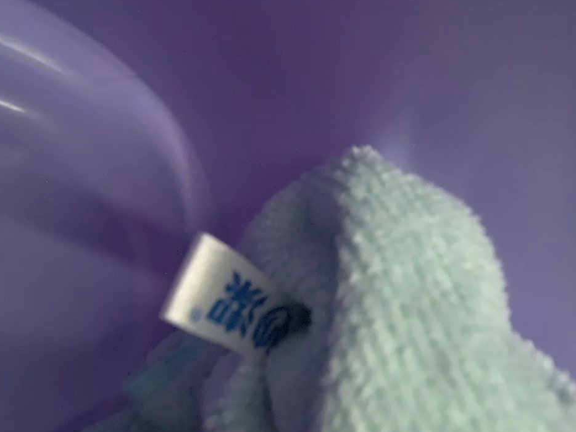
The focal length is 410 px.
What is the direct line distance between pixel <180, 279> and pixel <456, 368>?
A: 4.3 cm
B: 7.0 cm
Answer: A: 4.3 cm
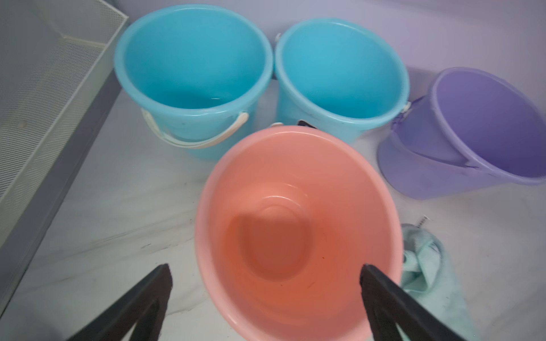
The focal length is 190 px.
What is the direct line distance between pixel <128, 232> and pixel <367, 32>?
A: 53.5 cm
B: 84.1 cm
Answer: A: 53.5 cm
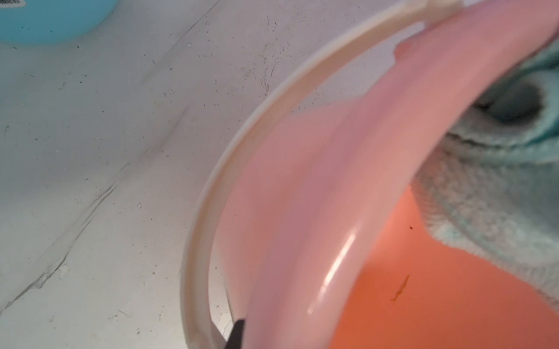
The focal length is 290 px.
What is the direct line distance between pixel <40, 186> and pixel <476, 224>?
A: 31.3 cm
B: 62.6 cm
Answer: A: 31.3 cm
